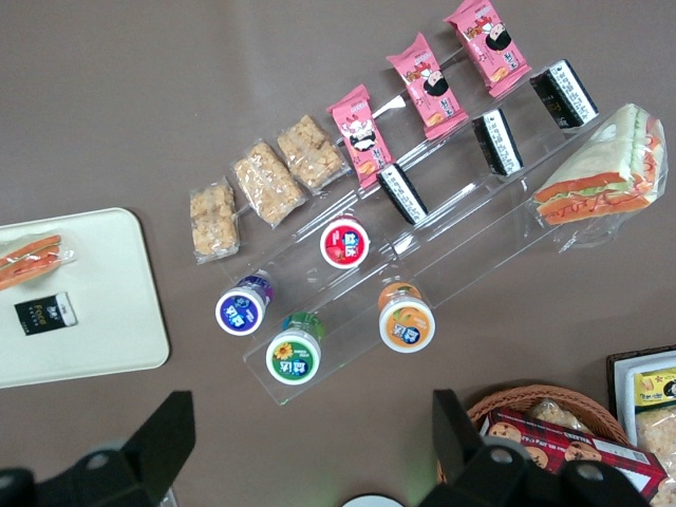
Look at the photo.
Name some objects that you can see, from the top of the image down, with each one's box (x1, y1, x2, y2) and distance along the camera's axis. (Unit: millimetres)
pink snack packet: [445, 0, 530, 97], 505 mm
pink snack packet: [387, 33, 468, 139], 520 mm
clear plastic display rack: [219, 50, 603, 405], 611 mm
black wrapped snack: [530, 59, 598, 132], 443 mm
pink snack packet: [327, 84, 393, 189], 529 mm
wrapped sandwich: [533, 104, 666, 225], 351 mm
black wrapped snack: [473, 109, 523, 176], 455 mm
black wrapped snack: [377, 163, 428, 225], 468 mm
white tray: [0, 208, 169, 388], 653 mm
small round jar: [320, 215, 370, 269], 455 mm
small round jar: [215, 274, 274, 336], 472 mm
small round jar: [378, 282, 435, 353], 403 mm
small round jar: [266, 313, 324, 386], 417 mm
white tray: [614, 351, 676, 446], 617 mm
brown wicker basket: [437, 384, 630, 482], 611 mm
red cookie box: [480, 408, 666, 501], 568 mm

